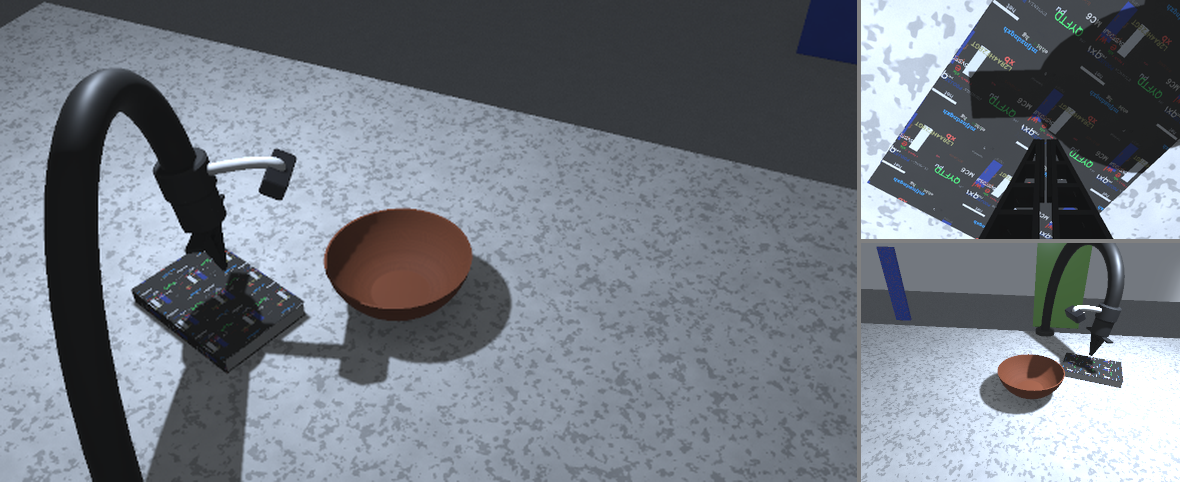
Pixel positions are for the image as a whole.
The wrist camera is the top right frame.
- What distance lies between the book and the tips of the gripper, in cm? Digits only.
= 4.8
